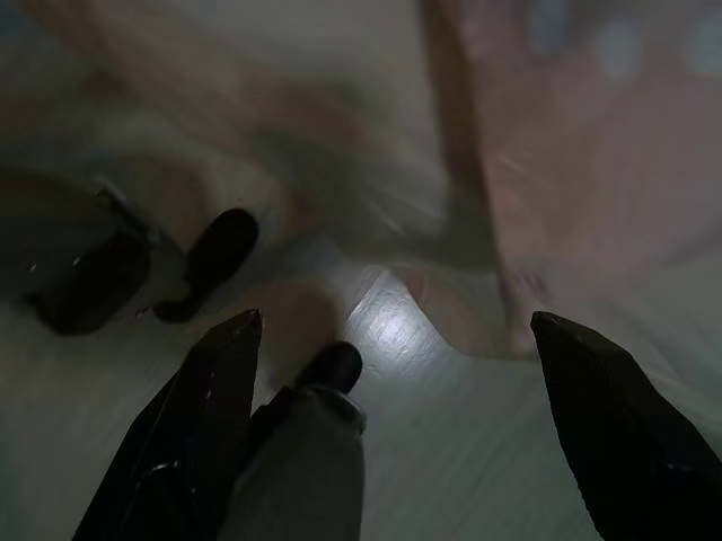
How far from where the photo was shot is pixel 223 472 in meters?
0.081

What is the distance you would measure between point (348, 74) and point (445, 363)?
49.1 cm

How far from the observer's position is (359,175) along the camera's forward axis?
0.748ft

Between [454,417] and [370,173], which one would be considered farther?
[454,417]

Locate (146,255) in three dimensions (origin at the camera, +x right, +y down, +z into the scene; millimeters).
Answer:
(-155, -7, 329)

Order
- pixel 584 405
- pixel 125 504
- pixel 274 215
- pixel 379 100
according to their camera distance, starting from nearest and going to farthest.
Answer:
pixel 125 504, pixel 584 405, pixel 379 100, pixel 274 215

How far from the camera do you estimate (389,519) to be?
0.624m

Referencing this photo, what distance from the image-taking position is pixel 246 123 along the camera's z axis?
0.251 metres

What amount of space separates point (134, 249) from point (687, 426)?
322 millimetres

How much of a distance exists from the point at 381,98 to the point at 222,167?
46.7 centimetres

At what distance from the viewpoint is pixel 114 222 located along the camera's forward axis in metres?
0.286

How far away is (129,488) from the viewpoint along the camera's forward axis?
2.48 inches

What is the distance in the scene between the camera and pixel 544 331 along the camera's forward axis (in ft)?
0.347

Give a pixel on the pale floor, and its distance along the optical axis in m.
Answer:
[451, 452], 0.623 m

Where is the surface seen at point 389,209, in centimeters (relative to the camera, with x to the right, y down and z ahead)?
(1.5, -2.9, 23.4)

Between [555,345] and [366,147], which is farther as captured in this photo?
[366,147]

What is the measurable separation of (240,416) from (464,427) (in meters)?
0.590

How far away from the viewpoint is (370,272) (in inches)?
24.90
